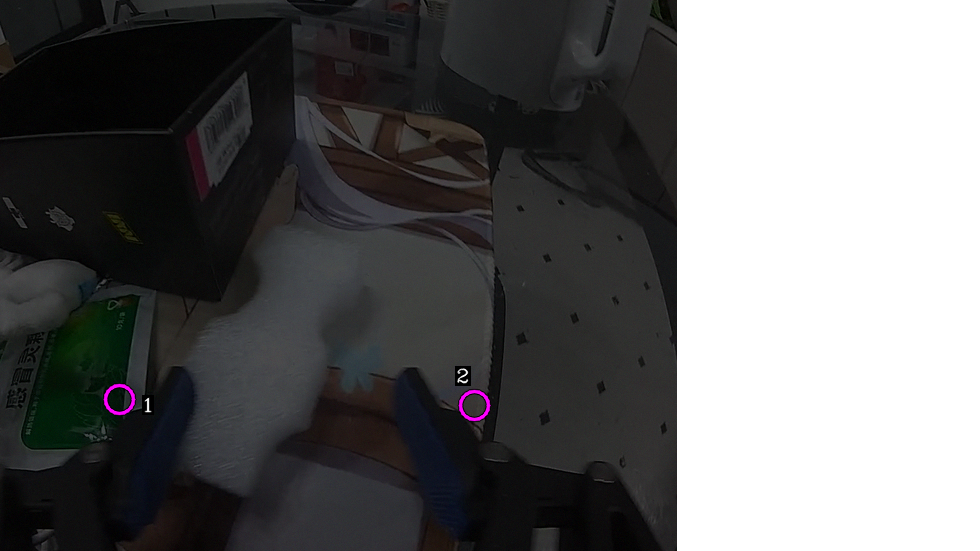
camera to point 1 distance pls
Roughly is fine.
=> 11 centimetres.
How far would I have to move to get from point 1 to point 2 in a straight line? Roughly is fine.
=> 12 centimetres.
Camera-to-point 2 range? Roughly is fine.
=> 13 centimetres.
